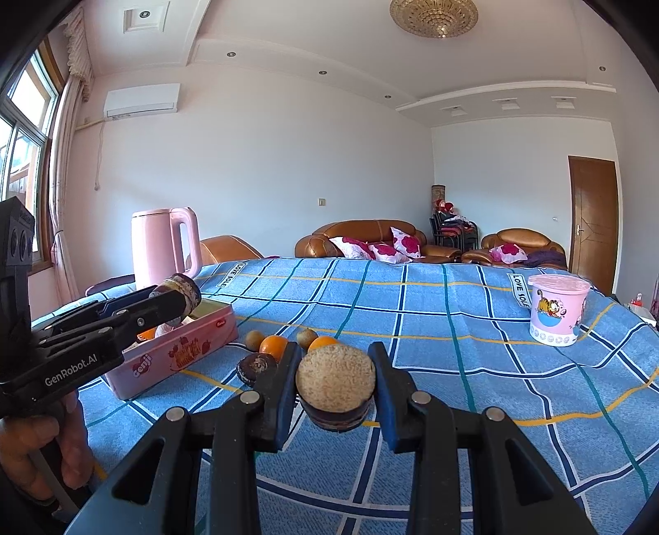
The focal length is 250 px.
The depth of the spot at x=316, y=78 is 2.4 meters.
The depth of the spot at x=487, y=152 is 3.2 meters.
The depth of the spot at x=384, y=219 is 3.5 meters.
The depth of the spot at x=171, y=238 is 0.5 meters.
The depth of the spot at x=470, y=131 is 3.3 meters.
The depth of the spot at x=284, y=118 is 2.4 meters.
